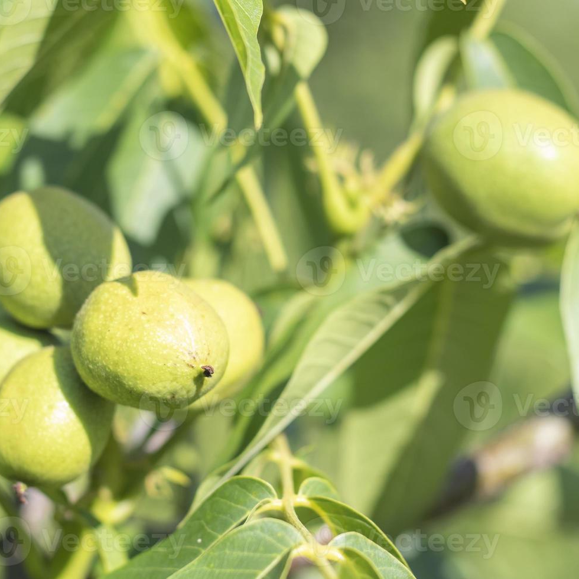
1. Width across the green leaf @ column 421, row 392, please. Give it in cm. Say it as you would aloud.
five centimetres
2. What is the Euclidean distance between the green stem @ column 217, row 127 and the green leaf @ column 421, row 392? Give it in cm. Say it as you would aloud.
ten centimetres
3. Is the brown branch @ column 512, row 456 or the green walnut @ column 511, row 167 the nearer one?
the green walnut
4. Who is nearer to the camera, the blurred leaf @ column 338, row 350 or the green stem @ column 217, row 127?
the blurred leaf
